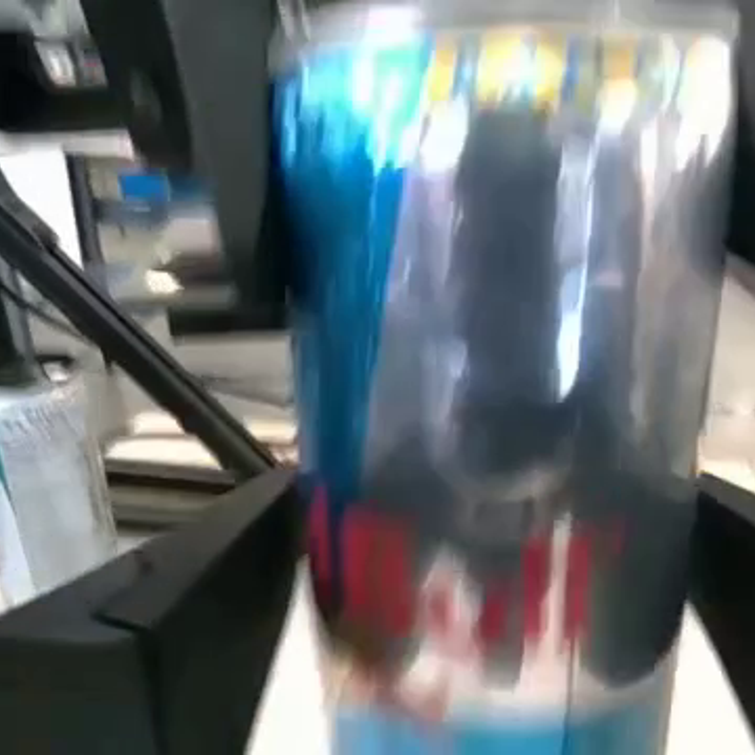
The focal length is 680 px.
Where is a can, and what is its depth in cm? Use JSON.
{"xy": [495, 378], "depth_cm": 7.4}
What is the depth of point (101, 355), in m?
0.409
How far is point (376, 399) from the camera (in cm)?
7.7
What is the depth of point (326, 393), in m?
0.081
